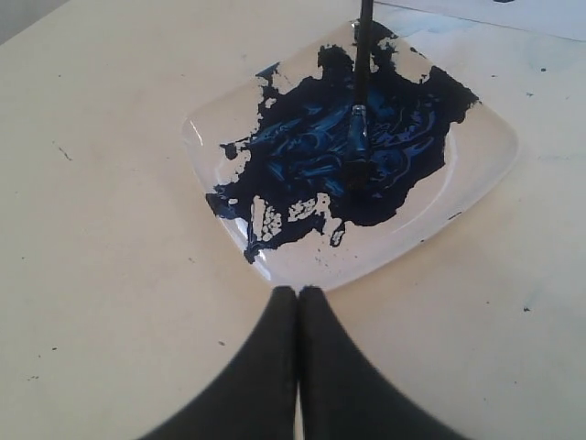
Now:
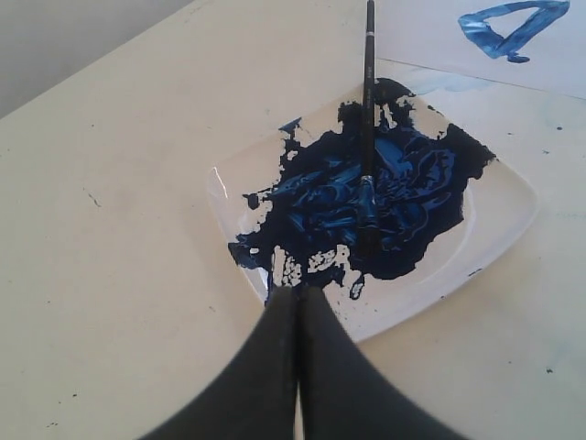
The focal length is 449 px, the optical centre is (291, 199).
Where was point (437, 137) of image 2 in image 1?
[419, 81]
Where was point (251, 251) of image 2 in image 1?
[229, 202]
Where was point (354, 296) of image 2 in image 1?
[335, 243]
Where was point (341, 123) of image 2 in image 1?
[320, 68]
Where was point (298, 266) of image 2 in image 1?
[277, 215]
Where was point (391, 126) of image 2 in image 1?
[372, 71]
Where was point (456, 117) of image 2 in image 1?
[439, 59]
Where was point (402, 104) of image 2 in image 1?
[384, 47]
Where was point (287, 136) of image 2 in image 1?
[265, 82]
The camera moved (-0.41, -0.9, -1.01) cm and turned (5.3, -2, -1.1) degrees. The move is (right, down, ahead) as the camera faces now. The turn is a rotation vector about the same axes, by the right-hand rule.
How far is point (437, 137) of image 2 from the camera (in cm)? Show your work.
Match in image 1: (419, 81)
Lens distortion: small
Without the rotation = (419, 81) rotated by (-5.3, 2, 1.1) degrees = (435, 126)
Shift in y = 126 - 137 = -11 px
Pixels from centre = 126 - 199 = -73 px
Depth = (focal length · move down - pixels from centre · move ahead) / shift = (449 · (-0.9) - (-73) · (-1.01)) / (-11) = (-404.1 - 73.73) / (-11) = -477.83 / (-11) = 43.4 cm
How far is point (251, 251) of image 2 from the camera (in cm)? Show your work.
Match in image 1: (229, 202)
Lens distortion: small
Without the rotation = (229, 202) rotated by (-5.3, 2, 1.1) degrees = (244, 243)
Shift in y = 243 - 251 = -8 px, too small to triangulate
Depth ≈ 40.1 cm
